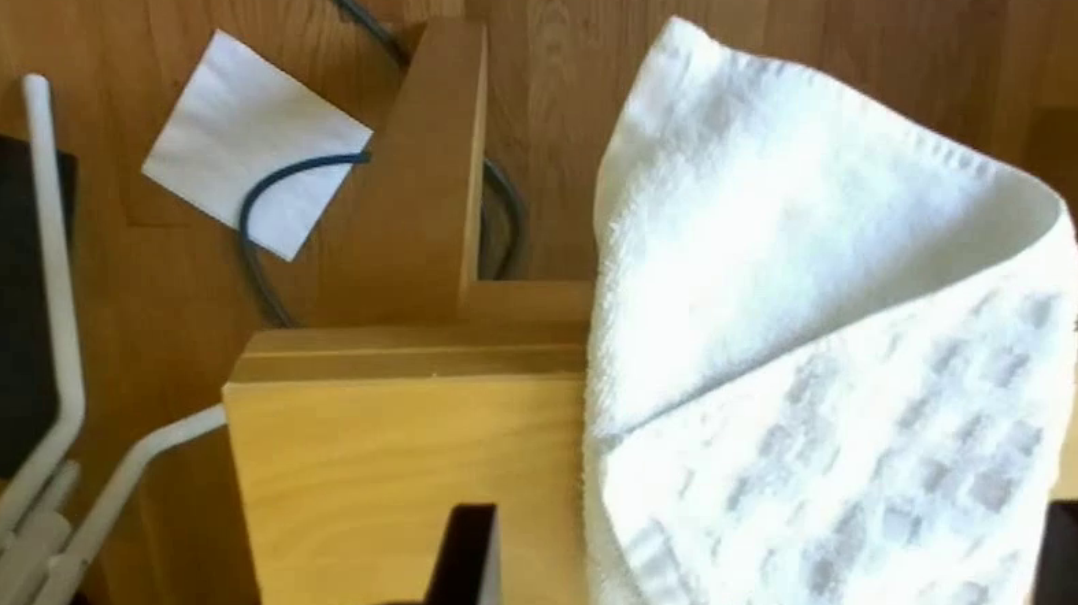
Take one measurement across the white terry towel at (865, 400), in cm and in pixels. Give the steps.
Physical span ≈ 14.0 cm
Edges: (588, 389), (1069, 409)
Span in the image = √((1069 - 588)² + (409 - 389)²) = 481 px
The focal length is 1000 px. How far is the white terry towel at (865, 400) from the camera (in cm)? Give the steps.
Distance = focal length × physical span / span in the image = 1000 × 14.0 / 481 = 29.1 cm
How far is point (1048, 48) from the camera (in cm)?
101.5
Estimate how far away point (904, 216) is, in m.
0.29
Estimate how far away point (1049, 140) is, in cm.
106.3
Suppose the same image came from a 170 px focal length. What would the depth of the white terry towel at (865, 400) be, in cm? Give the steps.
Distance = focal length × physical span / span in the image = 170 × 14.0 / 481 = 4.9 cm
